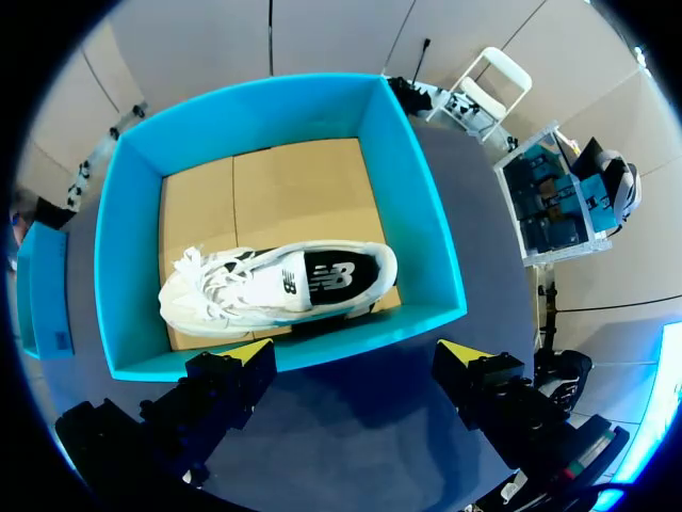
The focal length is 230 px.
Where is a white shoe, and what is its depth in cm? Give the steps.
Position in the image: (228, 293)
Opposite edges: (276, 248), (280, 325)
Apparent size = sqrt((280 - 276)^2 + (325 - 248)^2) = 77 px
Physical size ≈ 6.9 cm
Distance = focal length * physical size / apparent size = 230 * 6.9 / 77 = 20.6 cm
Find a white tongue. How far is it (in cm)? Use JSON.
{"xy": [278, 285], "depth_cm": 19.0}
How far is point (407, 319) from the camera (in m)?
0.200
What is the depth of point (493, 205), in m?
0.398
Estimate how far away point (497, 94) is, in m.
1.186
